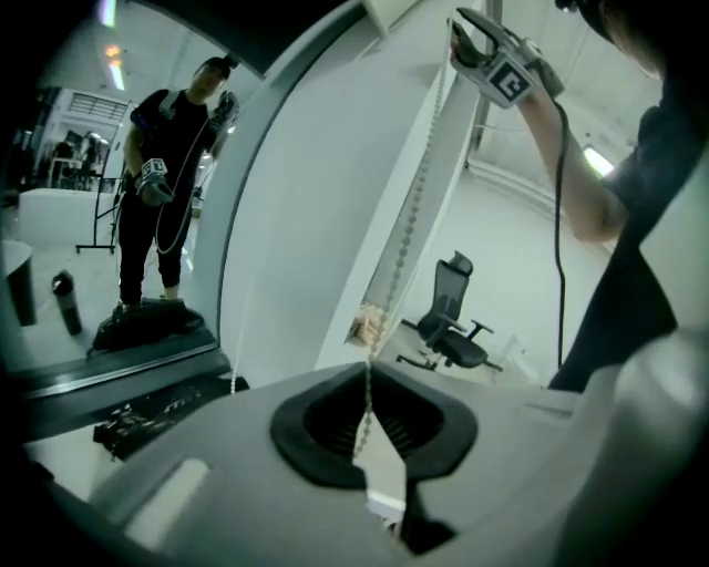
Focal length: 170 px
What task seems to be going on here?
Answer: Handling a bead chain
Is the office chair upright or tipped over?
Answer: Upright
What's the z-distance of the office chair located at <454, 322> from the camera?
Answer: It's roughly 1031 millimetres from the lens.
Determine the distance from the office chair located at <454, 322> to the surface at <342, 157>.
Answer: About 1168 millimetres.
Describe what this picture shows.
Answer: A fisheye view of a person in dark clothes and gloves handling a string of beads in a white room, with their reflection in a mirror on the left and a black office chair in the background.
